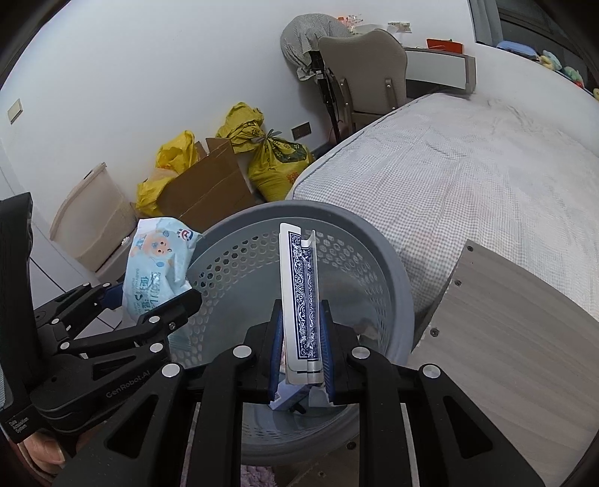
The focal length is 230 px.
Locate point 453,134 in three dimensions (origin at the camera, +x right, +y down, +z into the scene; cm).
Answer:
(47.6, -37.8, 52.6)

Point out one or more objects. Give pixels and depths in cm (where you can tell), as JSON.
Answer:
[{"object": "flattened playing-card box", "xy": [300, 300], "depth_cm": 12.2}, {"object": "basket", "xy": [232, 270], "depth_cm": 30.6}, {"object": "wooden board", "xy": [505, 318]}]

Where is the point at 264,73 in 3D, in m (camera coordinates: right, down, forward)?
(-0.208, -1.053, 1.014)

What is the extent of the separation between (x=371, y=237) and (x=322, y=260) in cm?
11.3

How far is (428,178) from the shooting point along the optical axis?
16.41 inches

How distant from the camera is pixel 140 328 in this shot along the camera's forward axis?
0.325ft

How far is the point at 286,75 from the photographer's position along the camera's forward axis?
43.47 inches

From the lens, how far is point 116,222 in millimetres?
650

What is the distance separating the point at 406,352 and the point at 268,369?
0.101m

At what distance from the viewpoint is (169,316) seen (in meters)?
0.121

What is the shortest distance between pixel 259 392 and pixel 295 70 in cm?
161.6

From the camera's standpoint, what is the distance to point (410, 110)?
2.260 feet

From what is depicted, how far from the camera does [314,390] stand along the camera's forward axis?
322mm

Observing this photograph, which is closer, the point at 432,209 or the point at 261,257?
the point at 261,257

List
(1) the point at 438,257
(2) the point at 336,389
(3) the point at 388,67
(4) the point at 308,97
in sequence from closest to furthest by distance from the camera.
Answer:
(2) the point at 336,389 → (1) the point at 438,257 → (3) the point at 388,67 → (4) the point at 308,97

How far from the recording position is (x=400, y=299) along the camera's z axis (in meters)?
0.150

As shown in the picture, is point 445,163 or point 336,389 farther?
point 445,163

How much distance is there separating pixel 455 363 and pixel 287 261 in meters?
0.154
